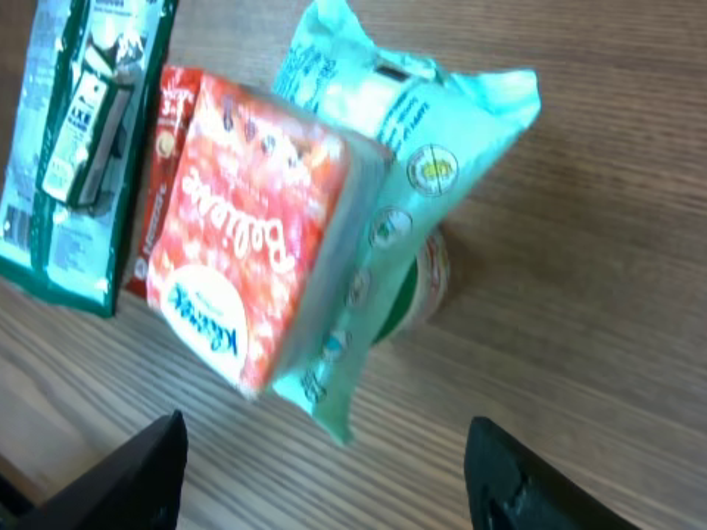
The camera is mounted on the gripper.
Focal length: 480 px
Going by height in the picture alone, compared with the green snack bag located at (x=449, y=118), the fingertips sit lower.
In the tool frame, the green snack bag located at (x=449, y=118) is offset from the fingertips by 32 mm to the right, 54 mm up and 55 mm forward.
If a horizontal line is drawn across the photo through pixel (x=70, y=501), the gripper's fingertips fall above it.
